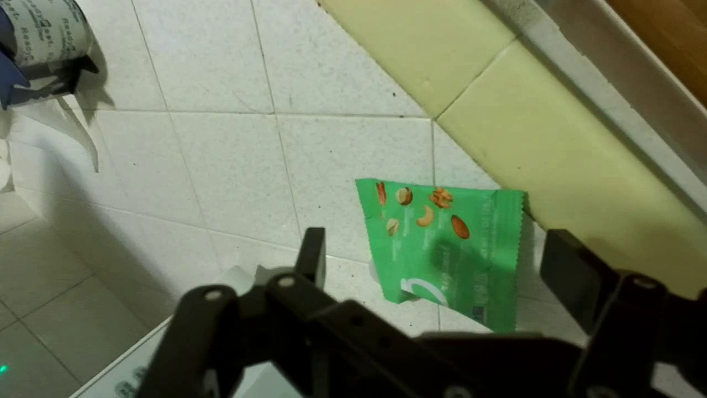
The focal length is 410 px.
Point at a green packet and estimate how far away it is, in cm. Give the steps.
Position in the image: (444, 249)
Edge pixels: (431, 302), (441, 187)
Size in pixels = √((441 - 431)² + (302 - 187)²) = 115 px
Real size ≈ 6.9 cm
Distance = focal length × real size / size in pixels = 410 × 6.9 / 115 = 24.6 cm
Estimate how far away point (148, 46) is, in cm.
30.1
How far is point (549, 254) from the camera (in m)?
0.16
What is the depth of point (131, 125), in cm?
35.8
